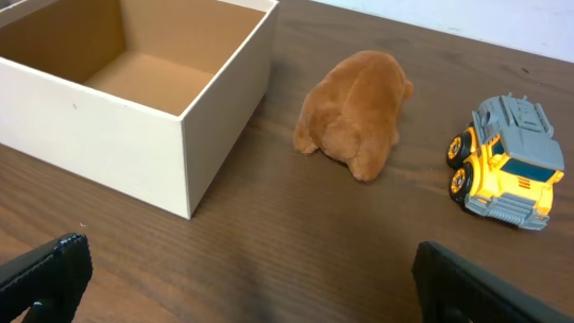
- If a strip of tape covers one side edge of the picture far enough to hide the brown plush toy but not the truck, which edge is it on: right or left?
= left
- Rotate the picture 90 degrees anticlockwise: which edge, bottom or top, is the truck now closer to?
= top
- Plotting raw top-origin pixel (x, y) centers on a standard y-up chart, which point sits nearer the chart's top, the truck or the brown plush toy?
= the truck
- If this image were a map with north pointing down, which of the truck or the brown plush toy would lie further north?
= the truck
